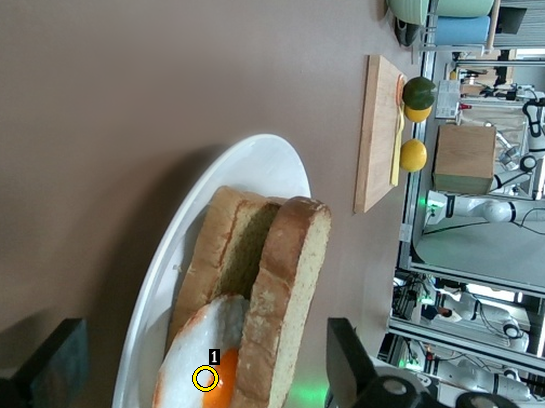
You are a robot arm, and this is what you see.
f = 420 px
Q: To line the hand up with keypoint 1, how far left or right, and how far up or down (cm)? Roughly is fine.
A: 0cm left, 5cm down
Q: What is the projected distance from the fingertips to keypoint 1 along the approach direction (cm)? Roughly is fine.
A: 4cm
